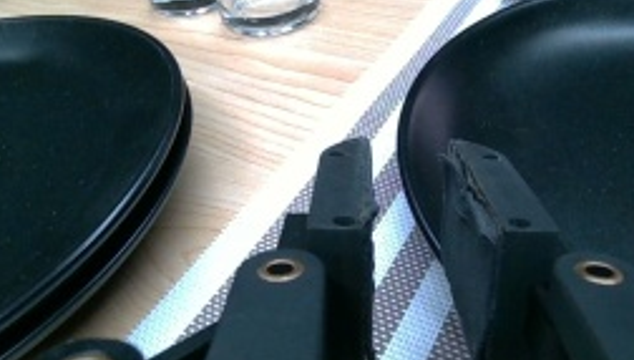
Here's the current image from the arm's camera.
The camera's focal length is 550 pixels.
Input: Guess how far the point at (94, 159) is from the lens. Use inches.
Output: Close to 8.1 inches.
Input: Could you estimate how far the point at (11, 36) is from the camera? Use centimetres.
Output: Approximately 26.7 centimetres.
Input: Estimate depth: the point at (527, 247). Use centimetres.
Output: Close to 7.4 centimetres.
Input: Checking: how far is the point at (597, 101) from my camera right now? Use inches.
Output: Roughly 7.9 inches.
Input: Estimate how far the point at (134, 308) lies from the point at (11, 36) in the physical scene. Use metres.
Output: Roughly 0.166 metres.
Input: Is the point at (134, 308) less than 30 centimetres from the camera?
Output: yes
